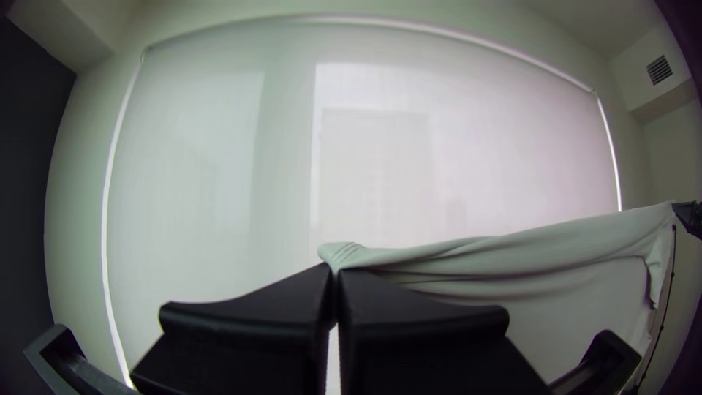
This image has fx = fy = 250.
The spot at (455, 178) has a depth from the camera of fifty-one centimetres.
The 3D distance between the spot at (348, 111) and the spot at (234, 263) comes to forty-one centimetres.
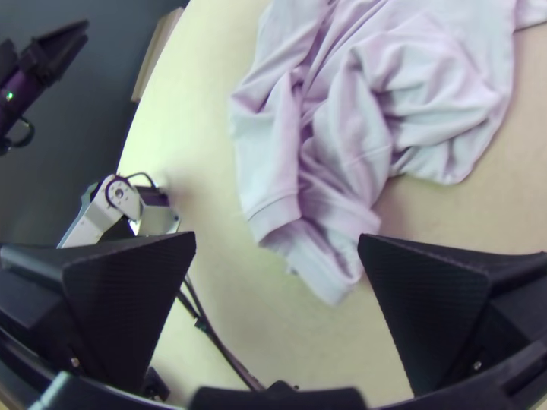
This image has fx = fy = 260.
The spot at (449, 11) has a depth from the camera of sixteen centimetres.
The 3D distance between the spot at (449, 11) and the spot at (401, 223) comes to twenty-two centimetres.
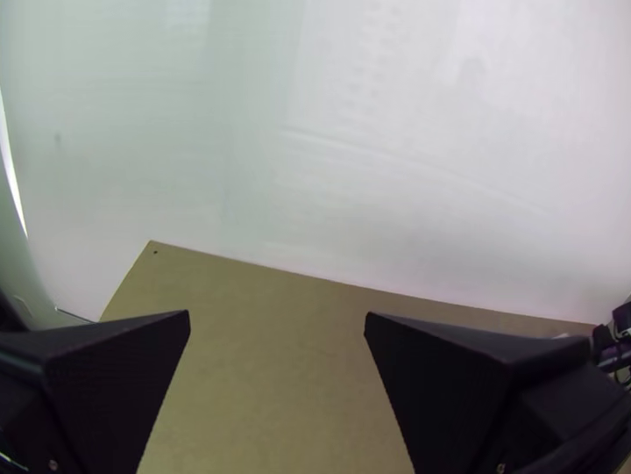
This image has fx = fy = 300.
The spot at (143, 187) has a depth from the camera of forty-three centimetres.
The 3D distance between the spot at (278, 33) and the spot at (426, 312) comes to forty-eight centimetres.
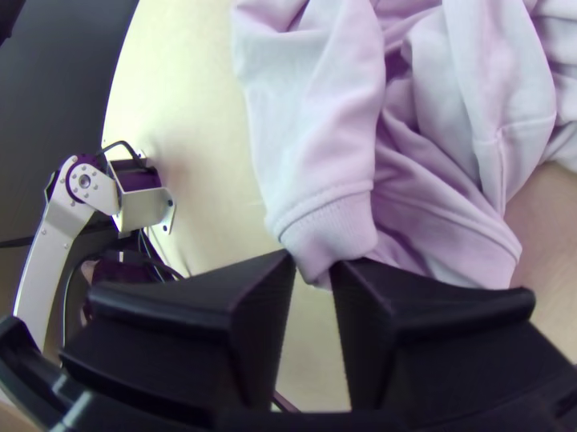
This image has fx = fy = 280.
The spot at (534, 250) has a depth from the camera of ten centimetres.
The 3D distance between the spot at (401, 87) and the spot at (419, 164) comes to four centimetres.
